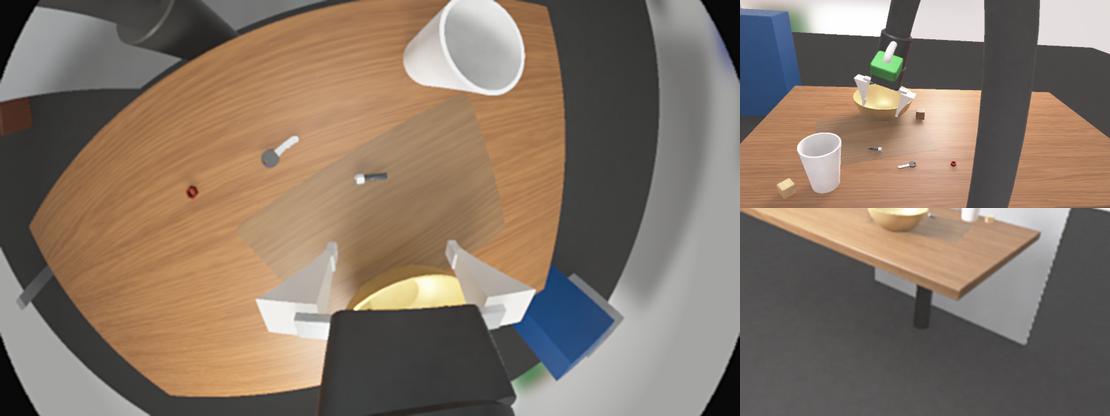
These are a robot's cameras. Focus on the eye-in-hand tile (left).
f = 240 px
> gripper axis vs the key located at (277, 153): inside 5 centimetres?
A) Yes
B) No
B)
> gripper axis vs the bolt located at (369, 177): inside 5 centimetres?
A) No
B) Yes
B)
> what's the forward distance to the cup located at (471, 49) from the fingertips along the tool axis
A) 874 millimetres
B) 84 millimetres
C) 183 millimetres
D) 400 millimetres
B)
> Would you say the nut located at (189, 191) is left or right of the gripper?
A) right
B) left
B)
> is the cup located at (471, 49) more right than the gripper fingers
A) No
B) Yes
B)
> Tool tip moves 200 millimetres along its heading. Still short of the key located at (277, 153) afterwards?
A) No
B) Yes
A)
